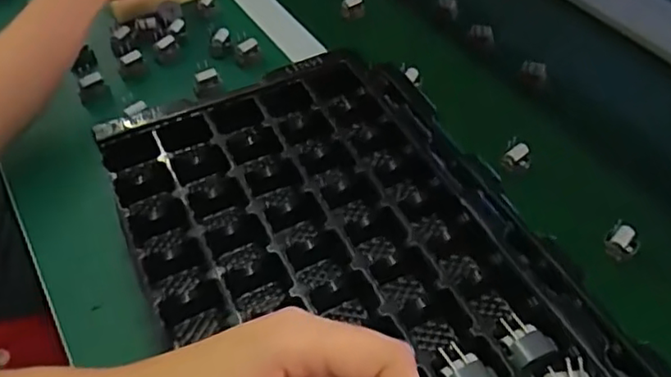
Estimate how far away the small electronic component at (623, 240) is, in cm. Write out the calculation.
Endpoints: (634, 227), (609, 255)
Actual size ≈ 3.0 cm
Size in pixels = √((634 - 609)² + (255 - 227)²) = 38 px
Focal length ≈ 630 px
Distance = focal length · actual size / size in pixels = 630 · 3.0 / 38 = 49.7 cm
